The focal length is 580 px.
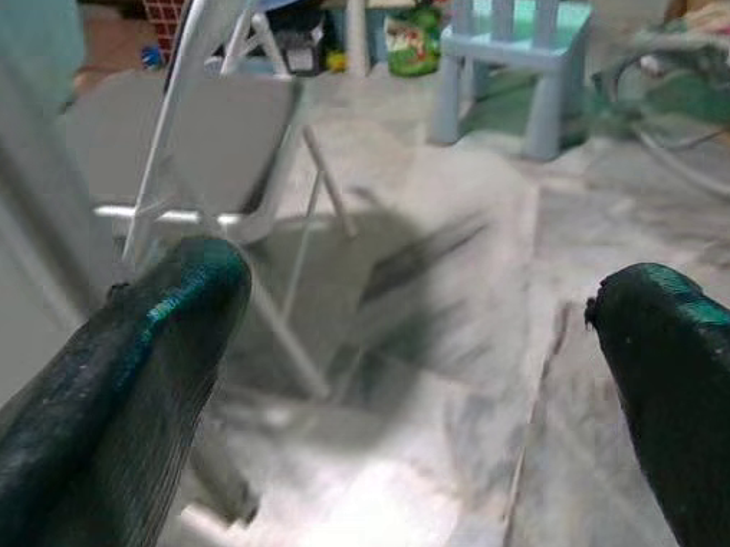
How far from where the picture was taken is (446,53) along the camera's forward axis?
1311 mm

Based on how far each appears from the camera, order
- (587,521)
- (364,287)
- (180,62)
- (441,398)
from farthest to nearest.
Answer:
(364,287) > (441,398) > (587,521) > (180,62)

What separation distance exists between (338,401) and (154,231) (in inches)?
16.50

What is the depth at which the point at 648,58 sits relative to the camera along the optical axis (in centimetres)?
136.2

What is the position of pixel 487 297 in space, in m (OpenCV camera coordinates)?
(0.230, 0.046, 1.110)

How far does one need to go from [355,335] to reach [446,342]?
6.40 inches

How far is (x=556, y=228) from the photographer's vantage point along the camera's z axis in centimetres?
122.5

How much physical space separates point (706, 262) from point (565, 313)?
0.32m

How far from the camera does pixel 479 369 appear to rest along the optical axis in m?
1.00

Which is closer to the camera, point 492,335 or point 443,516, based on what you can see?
point 443,516

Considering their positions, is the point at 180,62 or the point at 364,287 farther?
the point at 364,287

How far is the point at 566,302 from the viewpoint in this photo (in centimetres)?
108.9

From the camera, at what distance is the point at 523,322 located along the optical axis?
3.491 ft

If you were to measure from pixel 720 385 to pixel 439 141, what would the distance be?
143.4 centimetres

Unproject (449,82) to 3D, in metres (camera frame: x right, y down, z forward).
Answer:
(0.194, -0.445, 1.355)

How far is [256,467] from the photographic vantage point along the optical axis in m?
0.91

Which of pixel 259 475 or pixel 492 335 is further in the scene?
pixel 492 335

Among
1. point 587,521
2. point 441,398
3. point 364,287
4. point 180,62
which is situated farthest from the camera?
point 364,287

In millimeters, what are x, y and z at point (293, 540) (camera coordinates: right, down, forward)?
(-100, 375, 835)

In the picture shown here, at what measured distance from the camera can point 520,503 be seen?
0.85m

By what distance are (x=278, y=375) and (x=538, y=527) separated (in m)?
0.47

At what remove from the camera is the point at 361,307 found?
111.3 centimetres

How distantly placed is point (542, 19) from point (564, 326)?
23.98 inches
